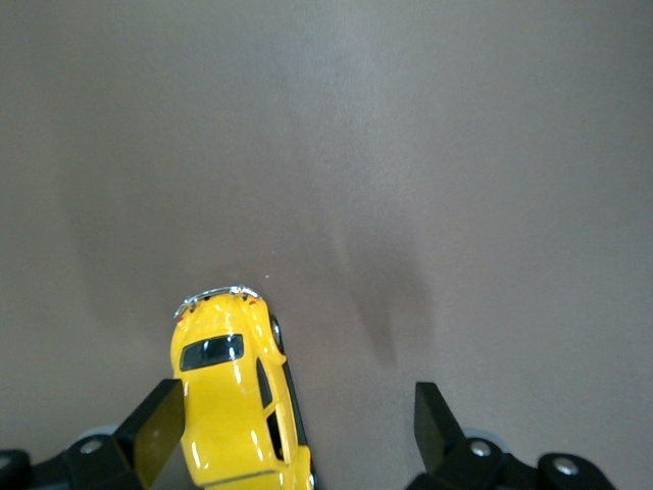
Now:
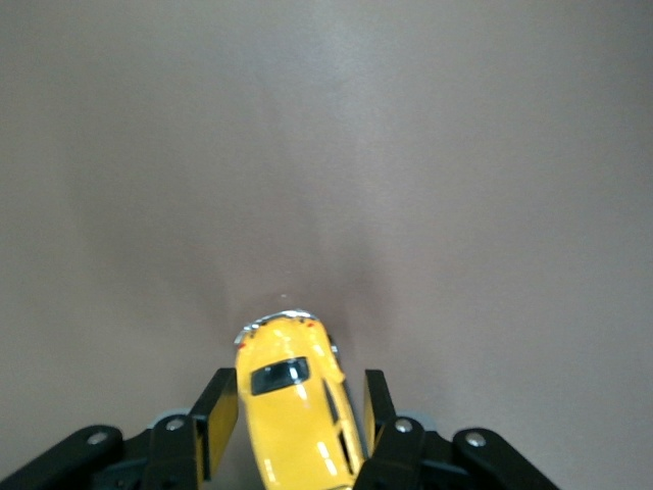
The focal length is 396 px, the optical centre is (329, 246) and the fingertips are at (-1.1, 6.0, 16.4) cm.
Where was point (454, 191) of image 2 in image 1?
[451, 178]
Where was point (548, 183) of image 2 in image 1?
[549, 175]
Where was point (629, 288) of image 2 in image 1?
[626, 289]
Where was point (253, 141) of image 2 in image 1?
[246, 114]
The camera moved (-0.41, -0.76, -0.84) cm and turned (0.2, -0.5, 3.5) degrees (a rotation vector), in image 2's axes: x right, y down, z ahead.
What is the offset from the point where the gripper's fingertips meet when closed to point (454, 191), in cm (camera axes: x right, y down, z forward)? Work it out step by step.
Same point in image 1: (451, 178)
Lens distortion: small
Without the rotation = (451, 178) rotated by (-0.2, 0.5, -3.5) degrees = (450, 172)
Disparity in y = 172 − 191 = -19 px
Pixels from centre = 172 − 246 = -74 px
Depth = (focal length × move down − pixels from centre × move ahead) / disparity = (396 × (-0.76) − (-74) × (-0.84)) / (-19) = (-300.96 − 62.16) / (-19) = -363.12 / (-19) = 19.1 cm
Right of the camera = (x − centre x) × depth / focal length = (454 − 329) × 19.1 / 396 = 6.0 cm
Down from the camera = (y − centre y) × depth / focal length = (191 − 246) × 19.1 / 396 = -2.7 cm
Offset = (right, down, depth) − fingertips = (6.0, -2.7, 19.1) − (-1.1, 6.0, 16.4) = (7.1, -8.7, 2.7) cm
Between the fingers? no
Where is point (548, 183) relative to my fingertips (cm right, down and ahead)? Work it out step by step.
Same point in image 1: (549, 175)
Lens distortion: small
Without the rotation = (549, 175) rotated by (-0.2, 0.5, -3.5) degrees = (549, 163)
Disparity in y = 163 − 183 = -20 px
Pixels from centre = 163 − 246 = -83 px
Depth = (focal length × move down − pixels from centre × move ahead) / disparity = (396 × (-0.76) − (-83) × (-0.84)) / (-20) = (-300.96 − 69.72) / (-20) = -370.68 / (-20) = 18.5 cm
Right of the camera = (x − centre x) × depth / focal length = (548 − 329) × 18.5 / 396 = 10.2 cm
Down from the camera = (y − centre y) × depth / focal length = (183 − 246) × 18.5 / 396 = -2.9 cm
Offset = (right, down, depth) − fingertips = (10.2, -2.9, 18.5) − (-1.1, 6.0, 16.4) = (11.3, -8.9, 2.1) cm
Between the fingers? no
